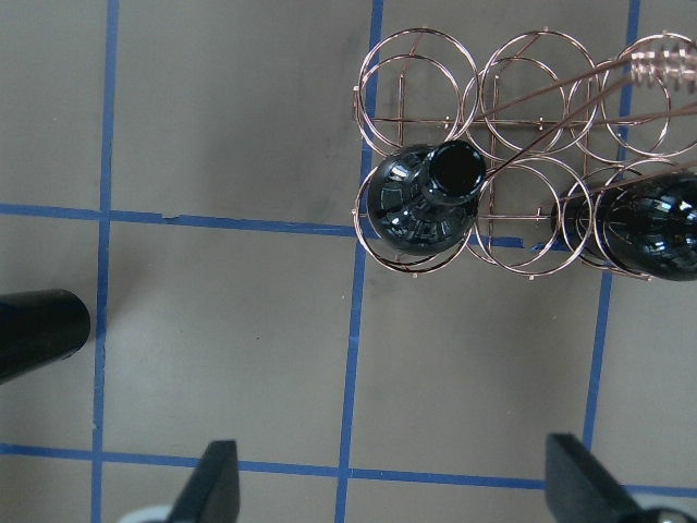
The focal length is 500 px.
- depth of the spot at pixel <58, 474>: 500 millimeters
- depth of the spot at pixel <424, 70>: 466 millimeters
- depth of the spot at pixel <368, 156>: 473 millimeters
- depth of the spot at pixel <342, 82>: 467 millimeters
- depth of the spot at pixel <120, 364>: 490 millimeters
